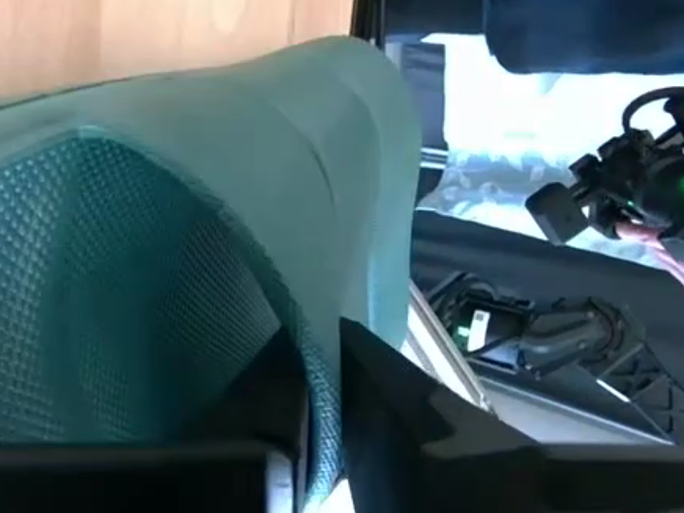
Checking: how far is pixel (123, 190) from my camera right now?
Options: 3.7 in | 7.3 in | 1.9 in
3.7 in
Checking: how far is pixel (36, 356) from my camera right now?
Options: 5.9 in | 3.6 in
3.6 in
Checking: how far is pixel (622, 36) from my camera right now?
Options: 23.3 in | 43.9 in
23.3 in
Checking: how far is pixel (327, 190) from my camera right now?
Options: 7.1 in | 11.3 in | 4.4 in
4.4 in
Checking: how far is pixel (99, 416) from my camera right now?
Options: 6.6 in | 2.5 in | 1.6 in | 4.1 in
4.1 in
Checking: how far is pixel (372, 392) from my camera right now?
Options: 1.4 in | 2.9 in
2.9 in
